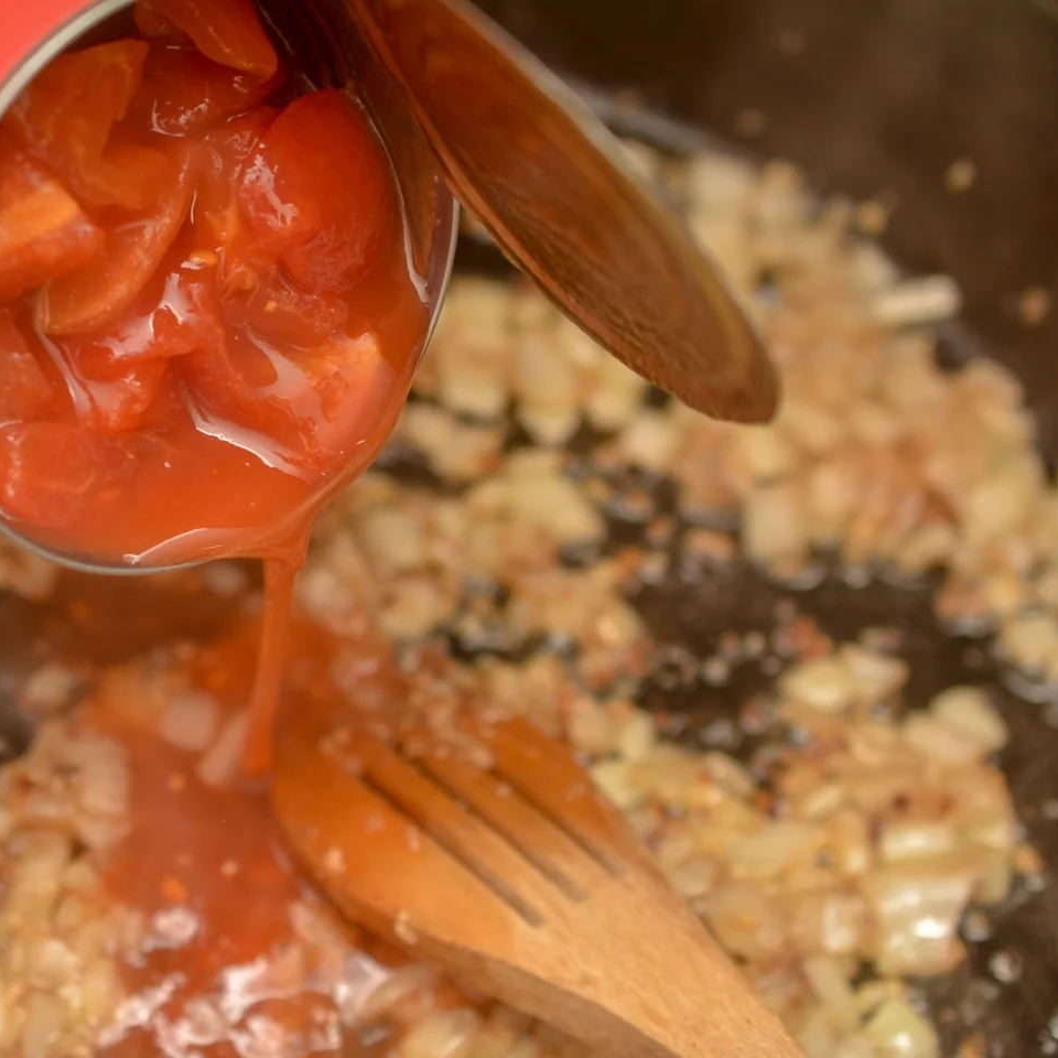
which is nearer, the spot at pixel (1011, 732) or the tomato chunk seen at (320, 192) The tomato chunk seen at (320, 192)
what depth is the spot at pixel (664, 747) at 0.389 m
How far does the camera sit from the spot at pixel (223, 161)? 0.310 m
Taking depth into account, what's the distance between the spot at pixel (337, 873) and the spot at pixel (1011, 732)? 0.129 m
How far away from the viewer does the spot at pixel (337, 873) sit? 0.357 m
